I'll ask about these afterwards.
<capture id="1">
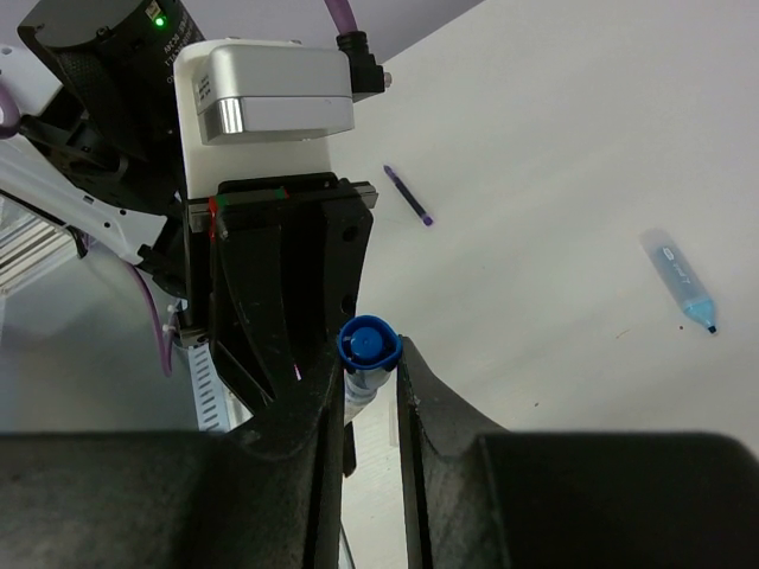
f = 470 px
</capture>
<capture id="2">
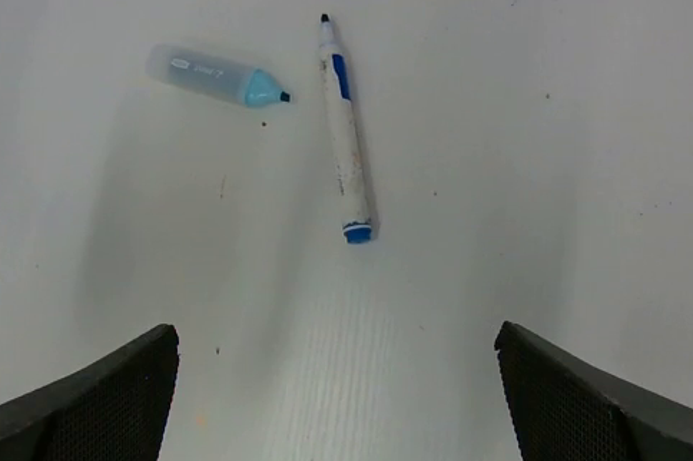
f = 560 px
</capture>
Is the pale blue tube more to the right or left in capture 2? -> left
